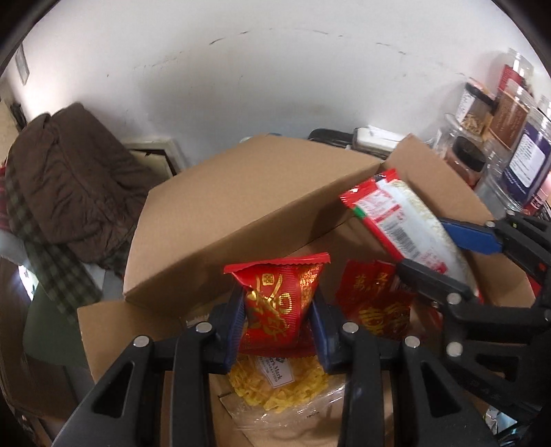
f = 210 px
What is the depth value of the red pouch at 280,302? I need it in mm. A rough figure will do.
95
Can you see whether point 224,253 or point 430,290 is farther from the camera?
point 224,253
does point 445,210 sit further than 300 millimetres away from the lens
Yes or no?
no
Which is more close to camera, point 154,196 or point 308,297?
point 308,297
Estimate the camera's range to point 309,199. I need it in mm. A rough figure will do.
148
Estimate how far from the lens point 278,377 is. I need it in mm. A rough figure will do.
127
